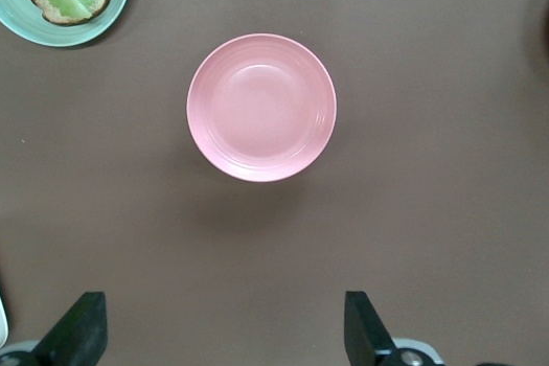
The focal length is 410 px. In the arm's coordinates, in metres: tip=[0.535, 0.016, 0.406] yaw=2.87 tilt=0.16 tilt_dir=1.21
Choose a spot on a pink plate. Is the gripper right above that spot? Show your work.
Pink plate: pixel (261, 107)
Going straight down, the gripper lands at: (248, 119)
Gap right in the image: about 0.018 m
Gap up in the image: about 0.016 m
Image right, in the arm's axes = (cos(yaw), sin(yaw)) = (cos(2.87), sin(2.87)) = (-0.963, 0.268)
Image up, in the arm's axes = (-sin(yaw), cos(yaw)) = (-0.268, -0.963)
Move = gap right * image right + gap up * image up = 0.018 * (-0.963, 0.268) + 0.016 * (-0.268, -0.963) = (-0.022, -0.011) m
Goal = tip + move = (0.535, 0.016) + (-0.022, -0.011) = (0.513, 0.005) m
Distance to move = sqrt((-0.022)^2 + (-0.011)^2) = 0.025 m
Lined up (within 0.02 m)? 0.025 >= 0.02, so no
